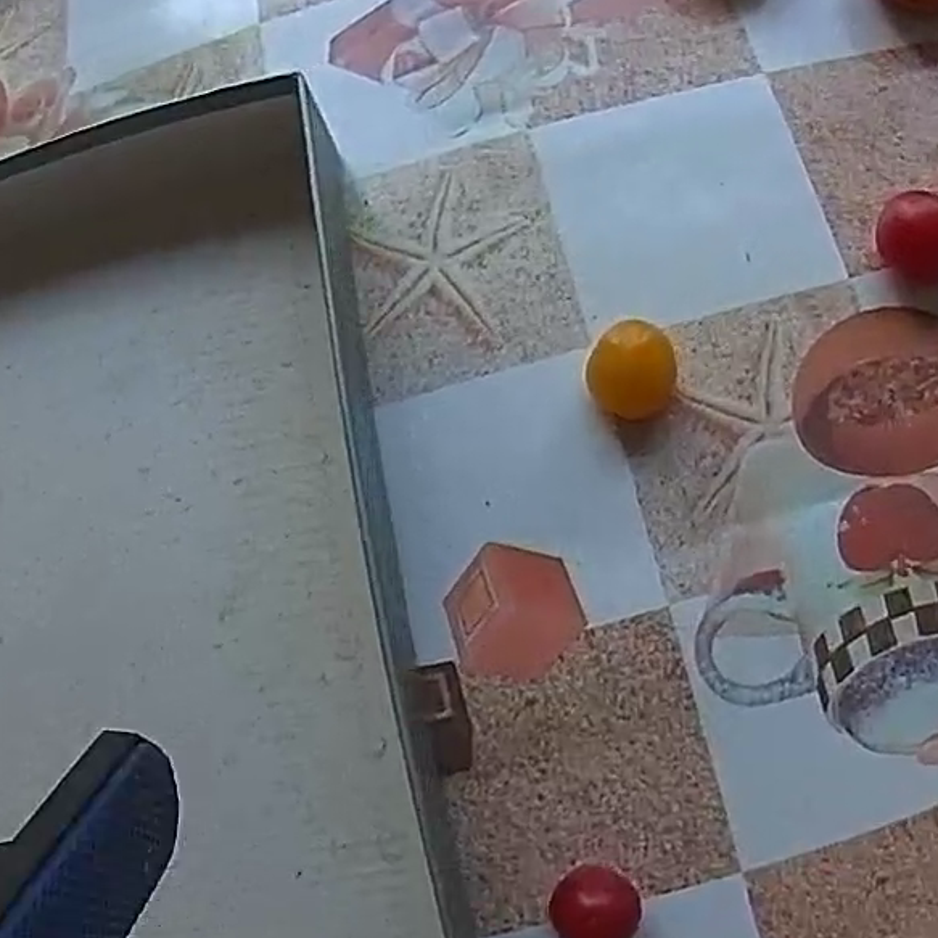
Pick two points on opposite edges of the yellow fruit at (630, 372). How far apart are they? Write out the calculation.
Actual span ~ 2.3 cm
Edge pixels: (630, 319), (630, 420)
Span in pixels = 420 - 319 = 101 px
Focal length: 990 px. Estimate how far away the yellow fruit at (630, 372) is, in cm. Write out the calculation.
Depth = focal length * actual span / span in pixels = 990 * 2.3 / 101 = 22.5 cm
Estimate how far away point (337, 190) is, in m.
0.24
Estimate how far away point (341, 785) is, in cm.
21.3
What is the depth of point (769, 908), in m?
0.21
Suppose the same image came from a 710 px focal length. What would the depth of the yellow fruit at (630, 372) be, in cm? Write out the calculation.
Depth = focal length * actual span / span in pixels = 710 * 2.3 / 101 = 16.2 cm
